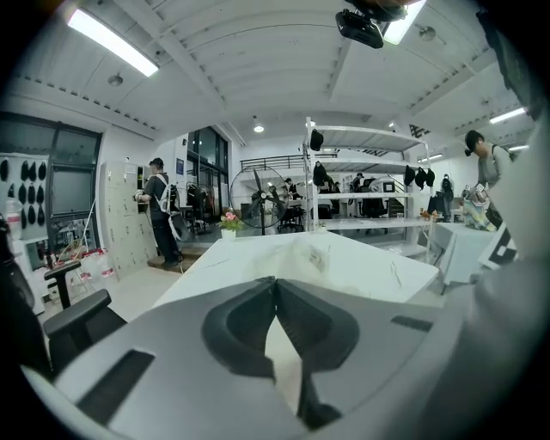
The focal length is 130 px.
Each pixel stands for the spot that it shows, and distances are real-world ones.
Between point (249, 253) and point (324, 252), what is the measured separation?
293 mm

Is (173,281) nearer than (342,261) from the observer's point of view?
No

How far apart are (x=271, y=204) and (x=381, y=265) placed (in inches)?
57.09

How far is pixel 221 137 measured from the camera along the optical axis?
599.4 centimetres

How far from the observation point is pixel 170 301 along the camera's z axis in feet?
0.667

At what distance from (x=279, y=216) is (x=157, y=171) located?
1951 mm

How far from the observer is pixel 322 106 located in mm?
1809

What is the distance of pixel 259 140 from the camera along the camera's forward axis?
7.135 meters

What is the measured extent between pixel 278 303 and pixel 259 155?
819.0cm

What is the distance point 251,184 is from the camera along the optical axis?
154.6 centimetres

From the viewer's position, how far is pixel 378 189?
4.988 feet

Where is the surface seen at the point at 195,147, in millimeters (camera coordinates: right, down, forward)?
(-2958, -2596, 4091)

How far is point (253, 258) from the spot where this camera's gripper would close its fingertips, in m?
0.372

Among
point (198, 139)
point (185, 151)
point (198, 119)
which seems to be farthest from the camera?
point (198, 139)

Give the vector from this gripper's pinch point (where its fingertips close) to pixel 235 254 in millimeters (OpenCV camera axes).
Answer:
(-167, 101, 389)

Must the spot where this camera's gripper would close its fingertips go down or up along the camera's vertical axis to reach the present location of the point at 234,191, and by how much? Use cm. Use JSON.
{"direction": "up", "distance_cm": 34.5}

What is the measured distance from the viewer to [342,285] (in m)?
0.257

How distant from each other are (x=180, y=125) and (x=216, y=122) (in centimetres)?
85.8

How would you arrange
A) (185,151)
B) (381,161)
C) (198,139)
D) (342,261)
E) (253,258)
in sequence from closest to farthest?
(342,261) < (253,258) < (381,161) < (185,151) < (198,139)

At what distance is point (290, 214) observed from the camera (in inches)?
118.46

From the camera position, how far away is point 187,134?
3250 millimetres

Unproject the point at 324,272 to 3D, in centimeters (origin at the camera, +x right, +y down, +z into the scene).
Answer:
(13.6, 15.4, 32.4)

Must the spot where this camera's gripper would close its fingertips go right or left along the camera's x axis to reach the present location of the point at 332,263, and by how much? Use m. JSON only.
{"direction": "right", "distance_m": 0.173}

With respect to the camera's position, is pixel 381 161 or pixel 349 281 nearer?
pixel 349 281

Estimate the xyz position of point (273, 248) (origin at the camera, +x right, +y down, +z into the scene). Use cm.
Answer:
(-0.3, 14.1, 55.4)

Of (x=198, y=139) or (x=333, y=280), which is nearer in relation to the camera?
(x=333, y=280)

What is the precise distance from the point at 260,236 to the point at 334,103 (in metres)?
2.601
